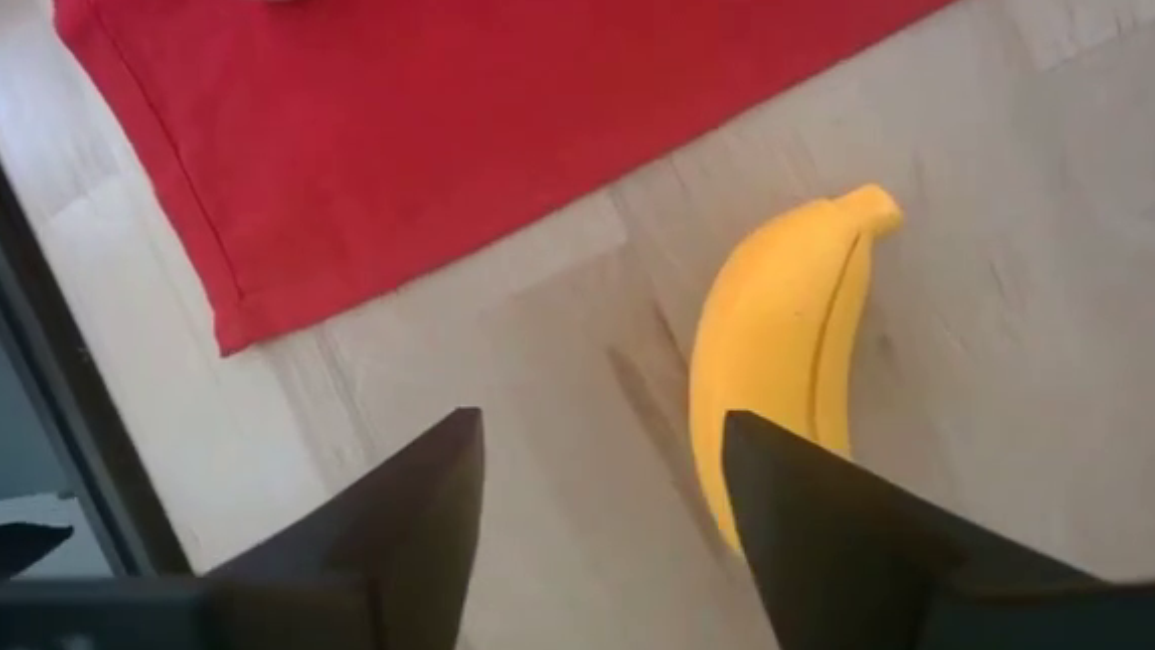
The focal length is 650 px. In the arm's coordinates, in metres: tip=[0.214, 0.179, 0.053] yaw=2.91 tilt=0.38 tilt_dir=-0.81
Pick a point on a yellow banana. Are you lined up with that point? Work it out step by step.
Yellow banana: pixel (779, 359)
Going straight down, the gripper lands at: (674, 360)
Error right in the image ≈ 0.025 m
Error up in the image ≈ 0.008 m
Image right, in the arm's axes = (cos(yaw), sin(yaw)) = (cos(2.91), sin(2.91)) = (-0.973, 0.230)
Image up, in the arm's axes = (-sin(yaw), cos(yaw)) = (-0.230, -0.973)
Move = error right * image right + error up * image up = 0.025 * (-0.973, 0.230) + 0.008 * (-0.230, -0.973) = (-0.026, -0.002) m
Goal = tip + move = (0.214, 0.179) + (-0.026, -0.002) = (0.188, 0.177) m
Length of the move = sqrt((-0.026)^2 + (-0.002)^2) = 0.026 m
Lined up (within 0.02 m)? 0.026 >= 0.02, so no
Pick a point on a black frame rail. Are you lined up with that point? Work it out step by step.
Black frame rail: pixel (35, 369)
Going straight down, the gripper lands at: (674, 360)
Error right in the image ≈ -0.228 m
Error up in the image ≈ -0.017 m
Image right, in the arm's axes = (cos(yaw), sin(yaw)) = (cos(2.91), sin(2.91)) = (-0.973, 0.230)
Image up, in the arm's axes = (-sin(yaw), cos(yaw)) = (-0.230, -0.973)
Move = error right * image right + error up * image up = -0.228 * (-0.973, 0.230) + (-0.017) * (-0.230, -0.973) = (0.226, -0.036) m
Goal = tip + move = (0.214, 0.179) + (0.226, -0.036) = (0.440, 0.143) m
Length of the move = sqrt(0.226^2 + (-0.036)^2) = 0.229 m
Lined up (within 0.02 m)? 0.229 >= 0.02, so no
